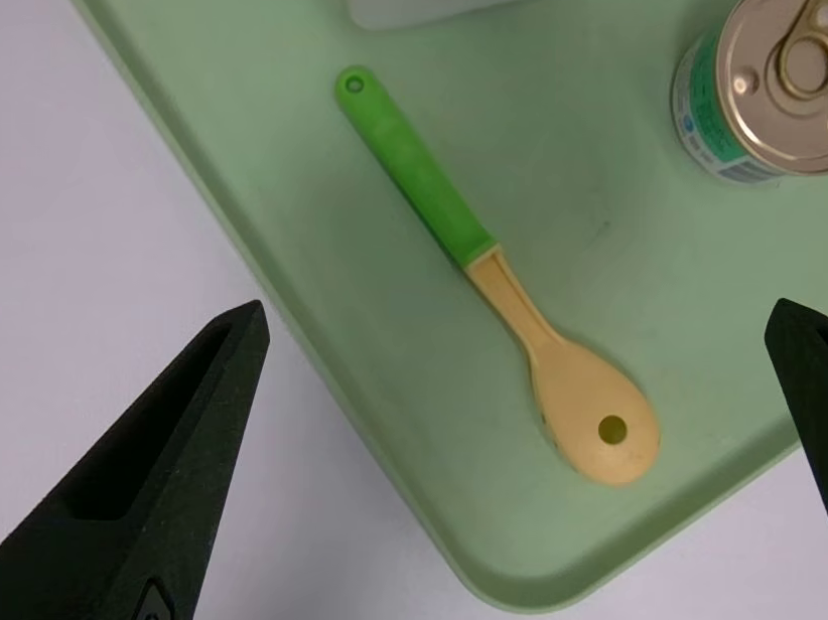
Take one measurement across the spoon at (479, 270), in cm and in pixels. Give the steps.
Actual span ≈ 16.8 cm
Endpoints: (334, 89), (643, 475)
Apparent span = sqrt((643 - 334)^2 + (475 - 89)^2) = 494 px
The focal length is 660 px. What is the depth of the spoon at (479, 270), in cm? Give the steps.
Distance from the camera = focal length * actual span / apparent span = 660 * 16.8 / 494 = 22.4 cm
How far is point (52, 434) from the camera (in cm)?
22.0
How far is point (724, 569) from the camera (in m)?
0.257
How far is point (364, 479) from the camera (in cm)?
23.6
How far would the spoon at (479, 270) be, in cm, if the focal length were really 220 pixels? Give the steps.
Distance from the camera = focal length * actual span / apparent span = 220 * 16.8 / 494 = 7.5 cm
